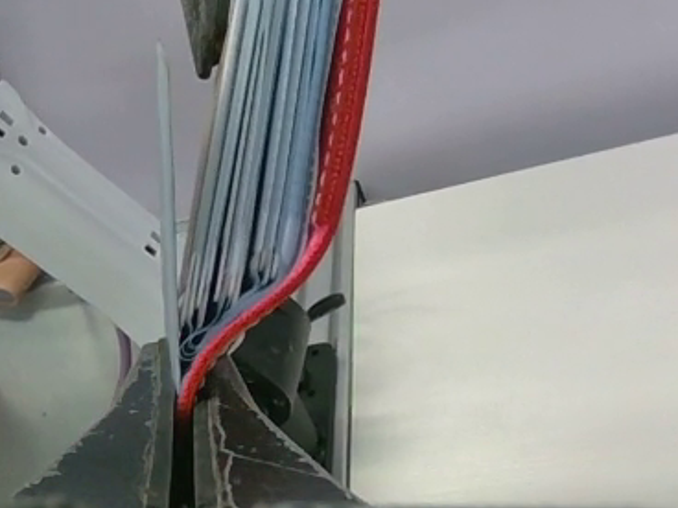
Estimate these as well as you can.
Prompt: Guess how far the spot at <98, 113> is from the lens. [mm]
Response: ~747 millimeters

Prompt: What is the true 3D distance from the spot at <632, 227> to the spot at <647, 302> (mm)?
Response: ~77 millimeters

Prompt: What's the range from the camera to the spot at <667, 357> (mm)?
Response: ~547 millimeters

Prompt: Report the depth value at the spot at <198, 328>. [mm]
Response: ~114 millimeters

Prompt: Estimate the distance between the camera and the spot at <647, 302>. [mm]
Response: ~584 millimeters

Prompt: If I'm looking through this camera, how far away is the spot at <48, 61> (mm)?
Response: ~710 millimeters

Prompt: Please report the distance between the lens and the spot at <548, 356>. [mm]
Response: ~574 millimeters

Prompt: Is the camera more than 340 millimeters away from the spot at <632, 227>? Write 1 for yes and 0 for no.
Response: 1

